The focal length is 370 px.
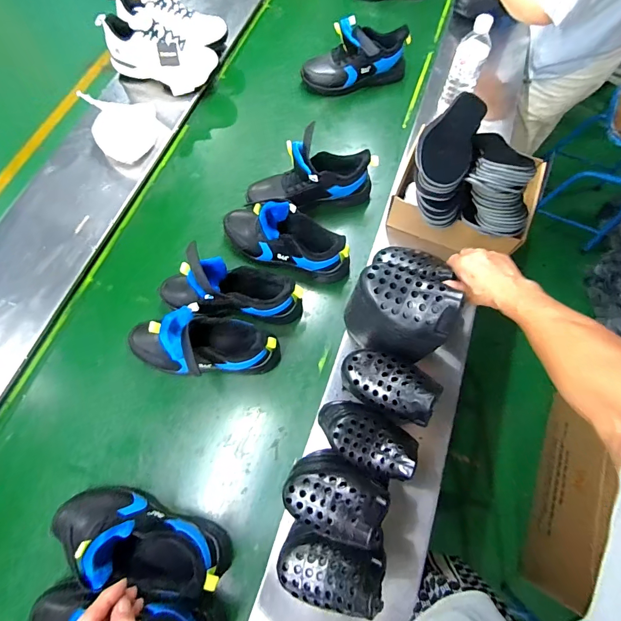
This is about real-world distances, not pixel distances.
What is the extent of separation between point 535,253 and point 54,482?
1.674 metres

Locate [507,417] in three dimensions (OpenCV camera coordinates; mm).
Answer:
(714, 388, 1322)

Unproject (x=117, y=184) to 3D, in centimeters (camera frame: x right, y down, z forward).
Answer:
(-46.4, -30.3, 88.2)

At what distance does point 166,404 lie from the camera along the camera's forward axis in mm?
703

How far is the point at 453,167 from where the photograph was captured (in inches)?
23.73

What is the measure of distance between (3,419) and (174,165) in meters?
0.649

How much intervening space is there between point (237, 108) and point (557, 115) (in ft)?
3.746

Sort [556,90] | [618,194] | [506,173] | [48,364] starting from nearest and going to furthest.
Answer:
[506,173]
[48,364]
[556,90]
[618,194]

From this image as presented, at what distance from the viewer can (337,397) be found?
2.260 feet

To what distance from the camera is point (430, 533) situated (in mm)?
616

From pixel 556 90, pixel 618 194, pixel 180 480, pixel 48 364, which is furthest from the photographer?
pixel 618 194

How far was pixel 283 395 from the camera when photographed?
0.736 m

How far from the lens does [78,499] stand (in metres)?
0.651

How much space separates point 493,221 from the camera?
64.2 centimetres

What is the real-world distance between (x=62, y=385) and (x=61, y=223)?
356 mm

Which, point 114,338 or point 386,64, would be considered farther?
point 386,64

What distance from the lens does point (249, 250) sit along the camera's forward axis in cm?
80.8

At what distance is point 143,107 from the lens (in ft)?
3.006

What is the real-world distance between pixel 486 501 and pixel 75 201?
1.564 meters

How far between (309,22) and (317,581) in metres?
1.394

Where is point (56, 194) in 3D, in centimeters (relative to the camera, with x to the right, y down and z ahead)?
(-60.4, -27.6, 87.2)

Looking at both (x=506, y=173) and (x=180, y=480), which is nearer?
(x=506, y=173)

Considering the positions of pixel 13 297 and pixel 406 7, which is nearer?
pixel 13 297
